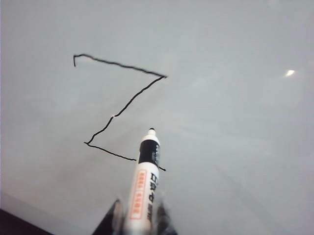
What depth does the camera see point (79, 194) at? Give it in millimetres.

510 millimetres.

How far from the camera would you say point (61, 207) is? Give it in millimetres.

514 millimetres.

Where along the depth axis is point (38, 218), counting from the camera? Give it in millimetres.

518 millimetres.

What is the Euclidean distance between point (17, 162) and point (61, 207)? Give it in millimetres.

141 millimetres.

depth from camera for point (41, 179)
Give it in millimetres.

506 millimetres.

